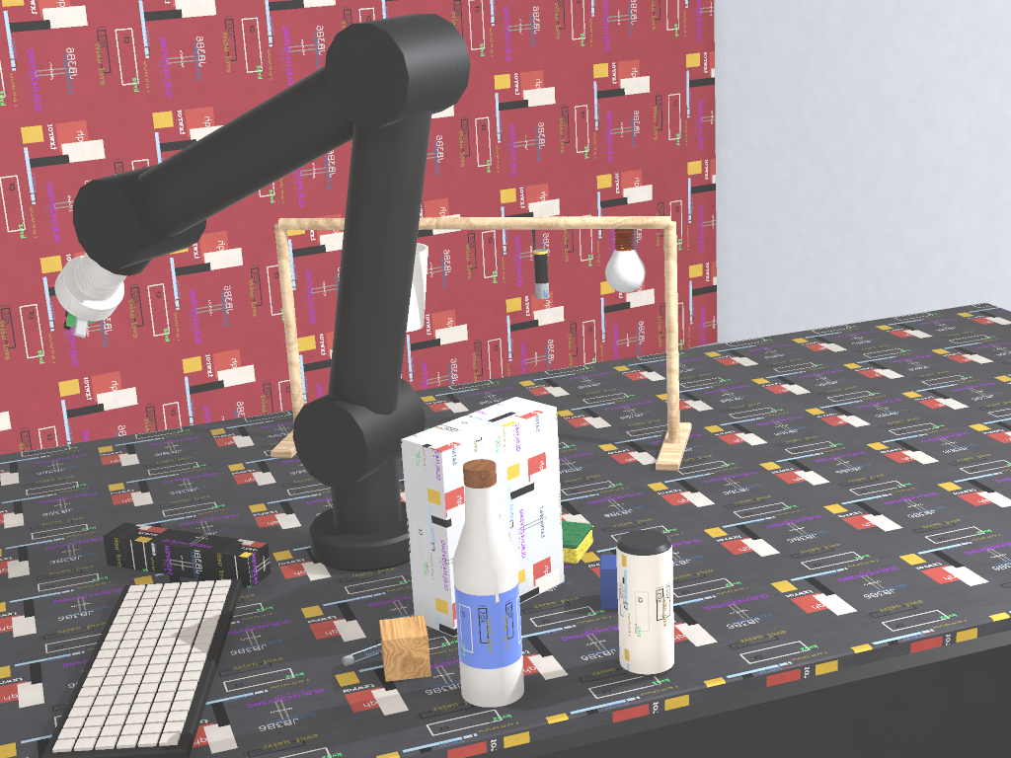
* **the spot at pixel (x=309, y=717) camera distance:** 5 feet
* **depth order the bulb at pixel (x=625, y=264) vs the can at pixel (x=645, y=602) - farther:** The bulb
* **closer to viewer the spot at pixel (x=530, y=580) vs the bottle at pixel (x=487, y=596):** The bottle at pixel (x=487, y=596)
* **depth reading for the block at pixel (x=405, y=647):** 5 feet
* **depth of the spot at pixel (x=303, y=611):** 5 feet
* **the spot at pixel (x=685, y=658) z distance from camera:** 5 feet
